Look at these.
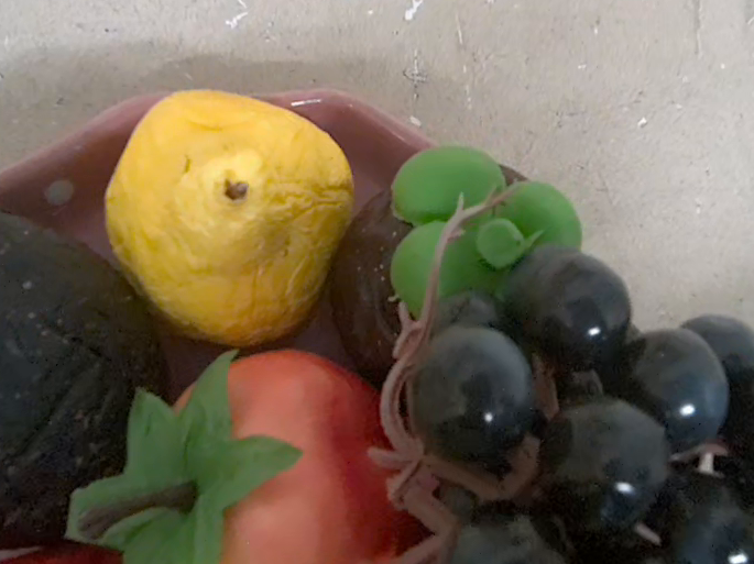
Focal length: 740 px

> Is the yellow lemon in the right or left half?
Left
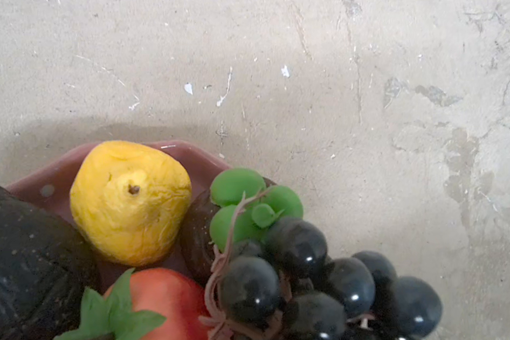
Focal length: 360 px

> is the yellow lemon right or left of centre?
Left
